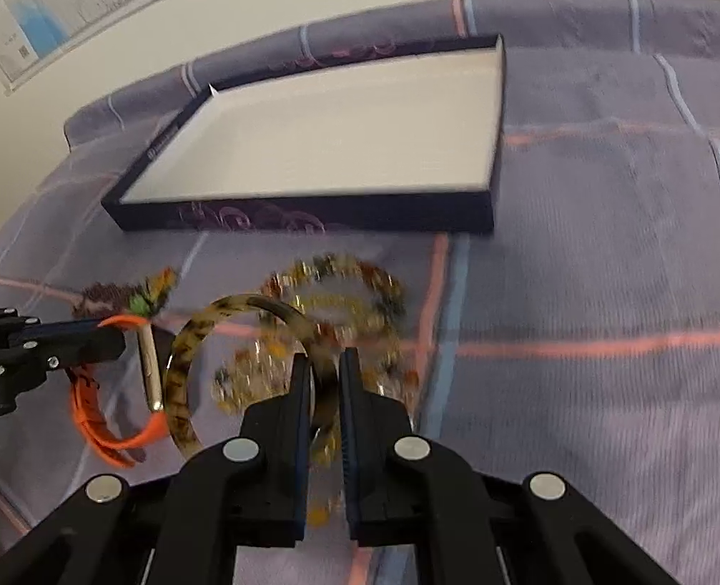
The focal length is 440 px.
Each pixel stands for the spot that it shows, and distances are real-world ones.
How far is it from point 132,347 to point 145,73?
459 millimetres

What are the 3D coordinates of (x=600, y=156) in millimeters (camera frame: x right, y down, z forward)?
(141, -75, 217)

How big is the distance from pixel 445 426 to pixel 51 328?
184 mm

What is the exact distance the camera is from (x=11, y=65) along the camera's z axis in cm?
52.5

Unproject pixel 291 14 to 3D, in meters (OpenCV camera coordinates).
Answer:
(-0.069, -0.298, 0.399)

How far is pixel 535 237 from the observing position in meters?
0.20

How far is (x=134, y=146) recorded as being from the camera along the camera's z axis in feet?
1.43

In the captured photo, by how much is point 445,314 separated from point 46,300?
1.042ft

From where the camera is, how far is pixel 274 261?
9.70 inches

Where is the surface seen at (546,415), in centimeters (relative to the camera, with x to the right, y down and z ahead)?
(6.9, 4.6, 14.7)

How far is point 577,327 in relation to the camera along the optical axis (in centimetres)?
16.5

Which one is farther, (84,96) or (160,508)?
(84,96)

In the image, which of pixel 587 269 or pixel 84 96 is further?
pixel 84 96

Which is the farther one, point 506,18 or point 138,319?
point 506,18

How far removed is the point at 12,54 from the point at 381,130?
722mm

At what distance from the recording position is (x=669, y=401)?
13.0 cm

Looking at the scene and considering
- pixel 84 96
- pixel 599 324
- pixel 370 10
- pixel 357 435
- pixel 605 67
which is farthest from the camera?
pixel 84 96

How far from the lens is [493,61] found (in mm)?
299

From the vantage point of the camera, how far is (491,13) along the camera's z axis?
329 millimetres

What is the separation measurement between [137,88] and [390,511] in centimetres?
62.1

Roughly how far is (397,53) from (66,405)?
358 mm

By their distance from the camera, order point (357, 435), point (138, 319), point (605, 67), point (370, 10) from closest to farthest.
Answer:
point (357, 435), point (138, 319), point (605, 67), point (370, 10)

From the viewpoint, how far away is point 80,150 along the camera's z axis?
1.685ft
